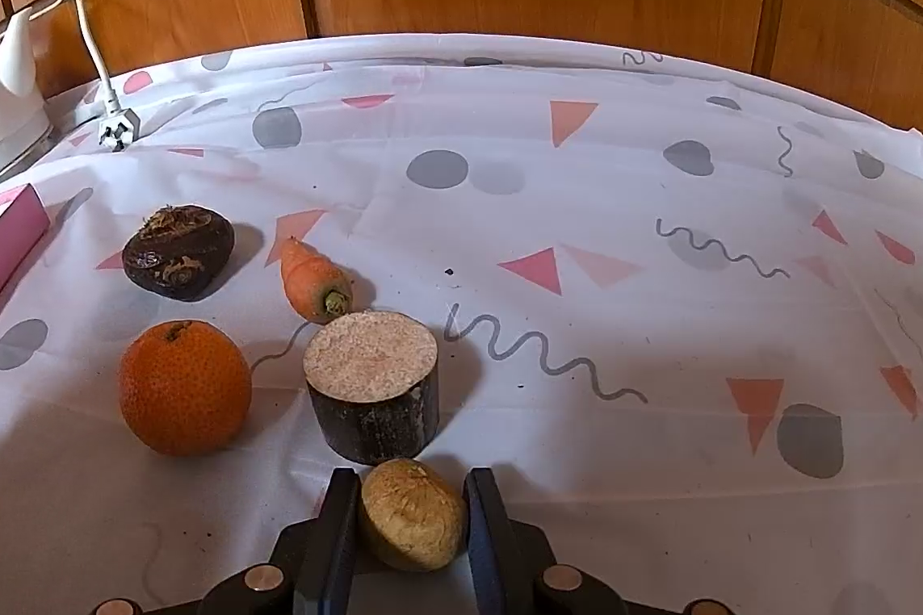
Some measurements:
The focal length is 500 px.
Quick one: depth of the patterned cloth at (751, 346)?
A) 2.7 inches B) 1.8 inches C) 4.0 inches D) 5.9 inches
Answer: D) 5.9 inches
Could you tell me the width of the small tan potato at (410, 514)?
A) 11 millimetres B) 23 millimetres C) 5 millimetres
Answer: B) 23 millimetres
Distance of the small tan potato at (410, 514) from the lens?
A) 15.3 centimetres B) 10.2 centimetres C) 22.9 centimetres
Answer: B) 10.2 centimetres
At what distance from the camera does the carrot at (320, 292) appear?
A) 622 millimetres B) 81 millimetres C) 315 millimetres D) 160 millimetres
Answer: D) 160 millimetres
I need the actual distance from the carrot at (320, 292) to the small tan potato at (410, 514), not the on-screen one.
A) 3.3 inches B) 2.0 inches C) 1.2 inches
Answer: A) 3.3 inches
